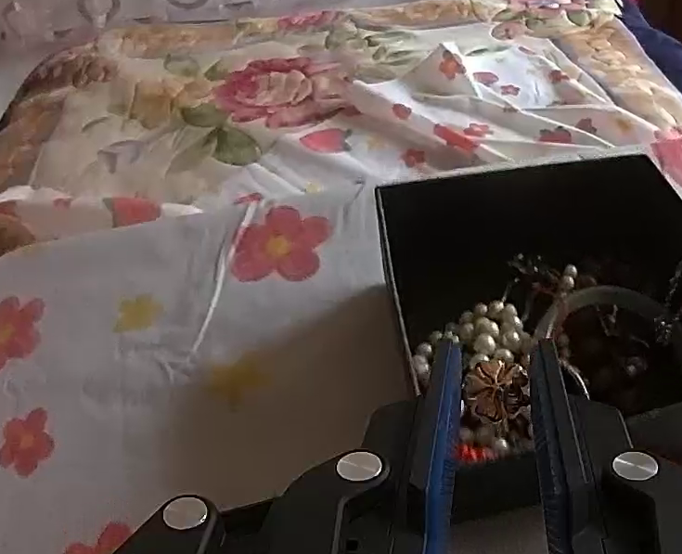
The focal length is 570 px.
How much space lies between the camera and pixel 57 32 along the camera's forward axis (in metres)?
1.730

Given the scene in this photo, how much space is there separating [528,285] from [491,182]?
5.0cm

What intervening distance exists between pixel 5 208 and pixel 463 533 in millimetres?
697

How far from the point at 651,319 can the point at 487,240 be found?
80mm

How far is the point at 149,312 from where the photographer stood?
0.281 metres

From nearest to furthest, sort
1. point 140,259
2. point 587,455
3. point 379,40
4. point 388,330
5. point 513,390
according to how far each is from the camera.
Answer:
1. point 587,455
2. point 513,390
3. point 388,330
4. point 140,259
5. point 379,40

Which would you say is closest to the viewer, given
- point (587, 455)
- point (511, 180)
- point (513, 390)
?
point (587, 455)

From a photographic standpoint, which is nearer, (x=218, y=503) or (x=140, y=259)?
(x=218, y=503)

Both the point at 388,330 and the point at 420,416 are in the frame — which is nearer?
the point at 420,416

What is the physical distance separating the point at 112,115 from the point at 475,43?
707 millimetres

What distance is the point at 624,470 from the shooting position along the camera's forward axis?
0.072 metres

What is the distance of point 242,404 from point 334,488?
0.165 metres

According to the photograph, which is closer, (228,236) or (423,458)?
(423,458)

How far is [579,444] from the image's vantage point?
83mm

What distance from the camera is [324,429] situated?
0.226 m

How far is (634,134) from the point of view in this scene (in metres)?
0.701

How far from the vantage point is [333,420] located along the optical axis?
22.8 centimetres

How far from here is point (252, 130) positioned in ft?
2.883

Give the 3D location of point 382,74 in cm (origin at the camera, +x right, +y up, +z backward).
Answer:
(6.6, 36.1, -98.3)

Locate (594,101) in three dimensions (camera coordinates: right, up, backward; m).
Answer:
(0.390, 0.275, -0.799)

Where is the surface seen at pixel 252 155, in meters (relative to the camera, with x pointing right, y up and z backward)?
(-0.136, 0.175, -0.835)

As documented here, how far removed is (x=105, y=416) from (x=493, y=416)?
170 mm

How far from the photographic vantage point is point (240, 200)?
0.769 meters
